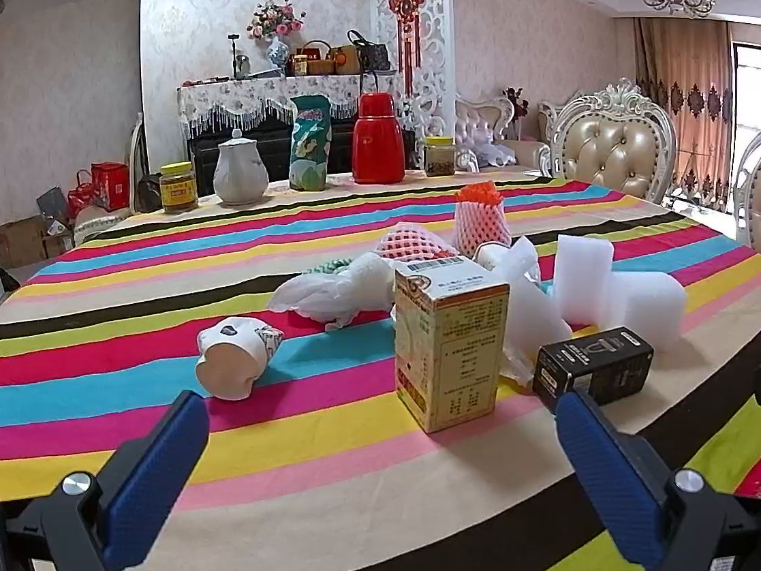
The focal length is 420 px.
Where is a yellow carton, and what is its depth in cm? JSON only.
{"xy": [450, 347], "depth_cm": 23.2}
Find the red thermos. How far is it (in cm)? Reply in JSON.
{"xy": [379, 149], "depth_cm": 102.8}
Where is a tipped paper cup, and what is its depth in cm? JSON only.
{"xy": [236, 357], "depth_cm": 27.3}
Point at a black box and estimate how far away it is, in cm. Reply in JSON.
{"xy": [593, 367], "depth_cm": 24.7}
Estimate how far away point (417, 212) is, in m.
0.780
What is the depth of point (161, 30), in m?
2.197
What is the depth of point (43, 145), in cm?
266.4
